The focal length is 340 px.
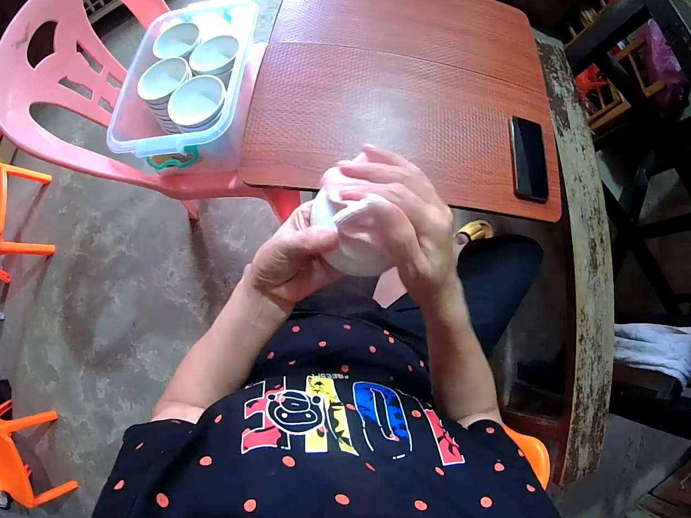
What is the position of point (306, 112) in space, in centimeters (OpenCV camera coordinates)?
(-6.7, -24.2, 51.9)

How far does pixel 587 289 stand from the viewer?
22.18 inches

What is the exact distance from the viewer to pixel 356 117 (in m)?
0.526

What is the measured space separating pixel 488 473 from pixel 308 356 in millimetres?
246

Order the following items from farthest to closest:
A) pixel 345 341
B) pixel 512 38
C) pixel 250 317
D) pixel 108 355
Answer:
pixel 108 355 → pixel 512 38 → pixel 345 341 → pixel 250 317

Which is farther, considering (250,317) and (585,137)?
(585,137)

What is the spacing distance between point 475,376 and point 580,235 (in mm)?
458

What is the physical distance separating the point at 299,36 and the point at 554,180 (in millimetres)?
562

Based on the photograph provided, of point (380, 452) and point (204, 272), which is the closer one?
point (380, 452)

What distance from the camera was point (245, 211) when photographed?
41.40 inches

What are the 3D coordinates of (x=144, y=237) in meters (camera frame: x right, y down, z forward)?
(-0.689, -0.076, 1.004)

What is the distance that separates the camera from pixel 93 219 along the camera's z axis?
0.983 meters

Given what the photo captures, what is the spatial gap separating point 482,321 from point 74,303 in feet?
4.163

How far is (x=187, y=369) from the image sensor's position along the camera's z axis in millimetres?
340

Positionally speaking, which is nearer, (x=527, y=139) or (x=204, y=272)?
(x=527, y=139)

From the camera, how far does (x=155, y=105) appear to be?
469 mm

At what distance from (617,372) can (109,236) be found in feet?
5.335

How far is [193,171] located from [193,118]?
0.523 feet

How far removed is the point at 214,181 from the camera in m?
0.618

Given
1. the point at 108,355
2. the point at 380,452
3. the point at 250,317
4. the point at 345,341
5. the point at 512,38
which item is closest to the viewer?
the point at 380,452

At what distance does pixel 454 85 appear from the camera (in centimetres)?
55.1

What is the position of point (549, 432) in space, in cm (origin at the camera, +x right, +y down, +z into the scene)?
(46.0, 39.6, 58.7)

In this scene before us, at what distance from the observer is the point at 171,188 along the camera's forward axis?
0.600 meters
